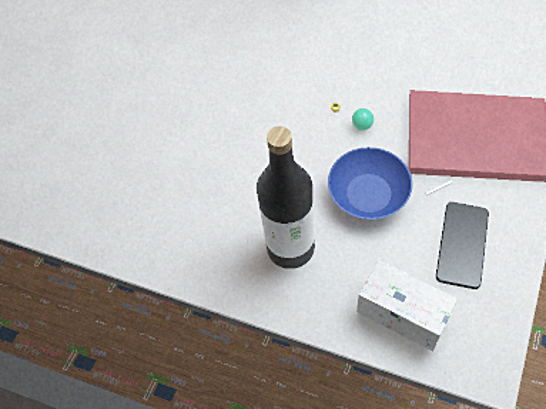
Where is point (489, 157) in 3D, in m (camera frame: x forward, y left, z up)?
(1.080, -0.370, 0.081)

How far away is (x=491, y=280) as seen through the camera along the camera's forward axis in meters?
0.992

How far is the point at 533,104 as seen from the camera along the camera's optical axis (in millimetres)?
1129

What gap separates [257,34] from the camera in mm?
1281

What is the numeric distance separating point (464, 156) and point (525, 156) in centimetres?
10.6

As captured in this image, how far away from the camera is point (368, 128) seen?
1.135 meters

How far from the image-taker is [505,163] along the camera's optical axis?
3.518 ft

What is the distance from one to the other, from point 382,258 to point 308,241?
0.133m

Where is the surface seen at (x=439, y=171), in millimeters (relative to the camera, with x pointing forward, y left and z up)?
(1082, -282, 56)

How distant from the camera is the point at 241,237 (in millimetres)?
1062

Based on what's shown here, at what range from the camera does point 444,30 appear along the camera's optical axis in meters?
1.259

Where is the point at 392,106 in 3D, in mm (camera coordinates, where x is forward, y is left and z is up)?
(1174, -219, 180)

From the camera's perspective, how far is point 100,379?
177.3 centimetres

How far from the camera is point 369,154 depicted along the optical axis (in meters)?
1.091
